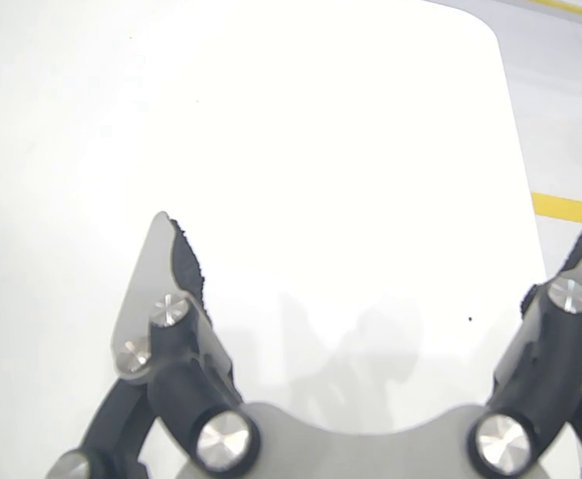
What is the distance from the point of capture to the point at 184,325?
8.6 centimetres

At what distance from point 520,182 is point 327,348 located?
0.193m

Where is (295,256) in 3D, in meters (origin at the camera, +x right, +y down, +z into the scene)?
(0.003, 0.010, 0.234)

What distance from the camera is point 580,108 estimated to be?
1423 millimetres

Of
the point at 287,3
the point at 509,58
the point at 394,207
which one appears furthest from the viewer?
the point at 509,58

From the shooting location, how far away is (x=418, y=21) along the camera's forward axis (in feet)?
1.130

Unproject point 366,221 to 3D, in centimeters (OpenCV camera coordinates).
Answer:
(5.0, -1.2, 24.4)

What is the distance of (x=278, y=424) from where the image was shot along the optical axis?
0.225 feet

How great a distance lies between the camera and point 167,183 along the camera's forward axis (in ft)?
0.845

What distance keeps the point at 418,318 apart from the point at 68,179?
23.6 cm

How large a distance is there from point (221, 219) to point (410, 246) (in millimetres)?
123

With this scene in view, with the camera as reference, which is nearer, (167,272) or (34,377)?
(167,272)

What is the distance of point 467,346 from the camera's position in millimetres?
206

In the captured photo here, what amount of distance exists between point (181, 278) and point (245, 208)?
0.151 meters

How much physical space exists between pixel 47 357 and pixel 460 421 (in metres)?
0.211

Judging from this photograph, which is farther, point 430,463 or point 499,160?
point 499,160

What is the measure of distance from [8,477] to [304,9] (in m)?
0.392

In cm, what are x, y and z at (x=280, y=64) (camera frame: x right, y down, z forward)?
(-1.1, -15.2, 31.1)

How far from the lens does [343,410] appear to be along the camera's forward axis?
0.636 ft

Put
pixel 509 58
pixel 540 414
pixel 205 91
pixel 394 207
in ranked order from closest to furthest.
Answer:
pixel 540 414
pixel 394 207
pixel 205 91
pixel 509 58

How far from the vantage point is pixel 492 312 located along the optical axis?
0.214 m

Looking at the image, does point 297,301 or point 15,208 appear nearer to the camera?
point 297,301

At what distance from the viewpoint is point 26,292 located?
225 mm
